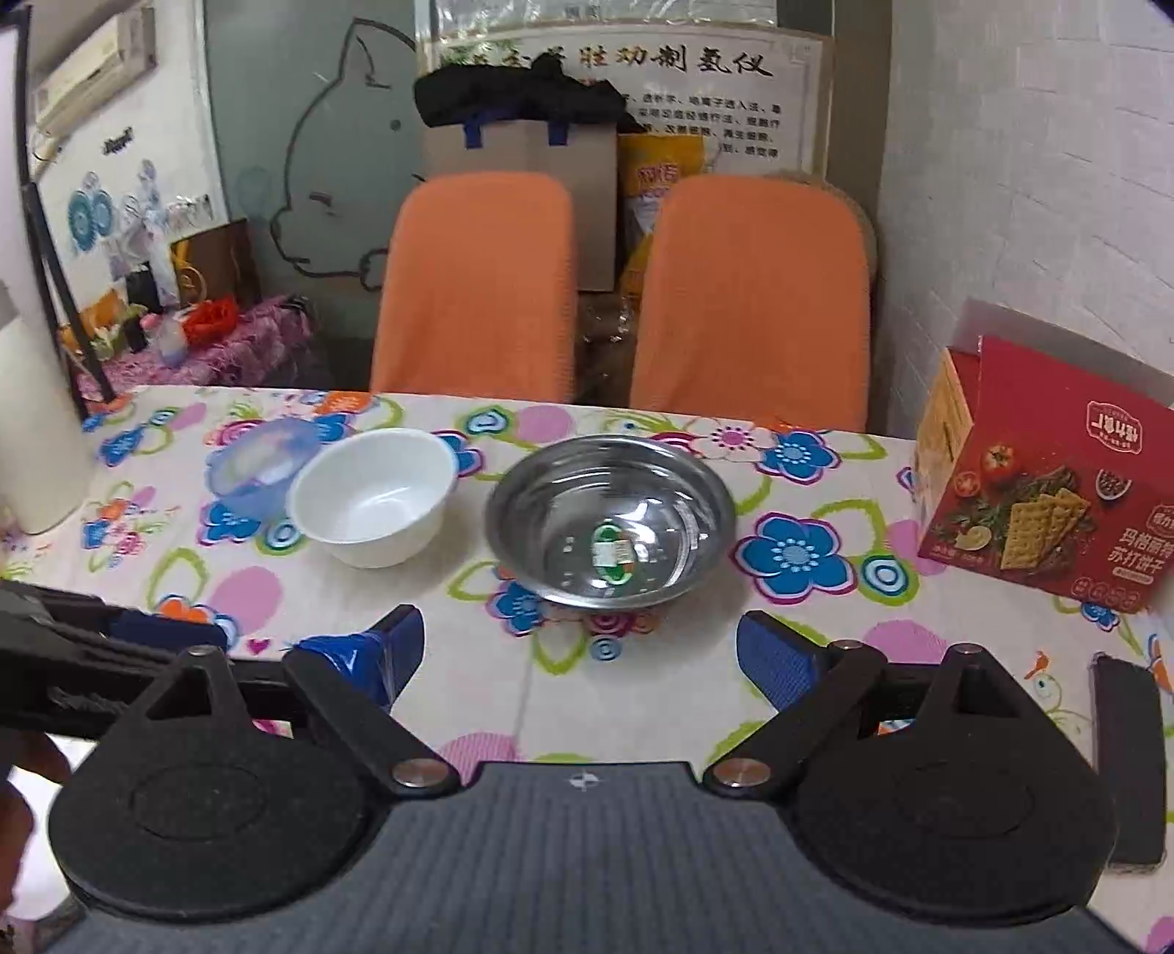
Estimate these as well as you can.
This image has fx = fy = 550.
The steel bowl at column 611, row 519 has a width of 0.142 m.
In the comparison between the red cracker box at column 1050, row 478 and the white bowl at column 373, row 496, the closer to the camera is the red cracker box.
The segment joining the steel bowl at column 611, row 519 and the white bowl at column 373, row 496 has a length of 0.178 m.
